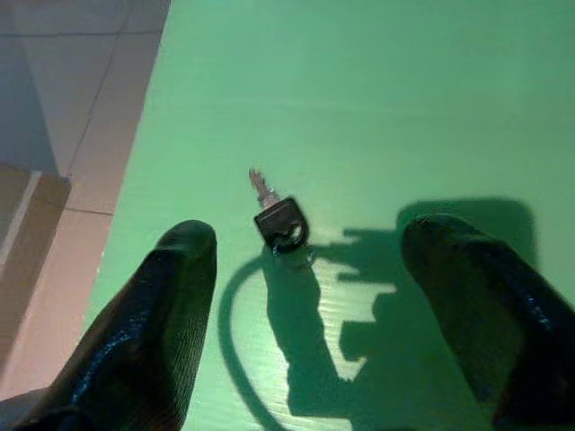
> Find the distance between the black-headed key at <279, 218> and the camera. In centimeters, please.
Approx. 15.2 centimeters
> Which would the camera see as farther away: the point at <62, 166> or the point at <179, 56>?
The point at <62, 166>
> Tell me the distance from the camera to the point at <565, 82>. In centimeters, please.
Approx. 14.6 centimeters
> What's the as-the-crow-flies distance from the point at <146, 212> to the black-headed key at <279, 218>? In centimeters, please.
Approx. 6.5 centimeters
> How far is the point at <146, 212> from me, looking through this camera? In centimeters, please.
Approx. 16.9 centimeters
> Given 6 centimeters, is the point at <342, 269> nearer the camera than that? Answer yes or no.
No
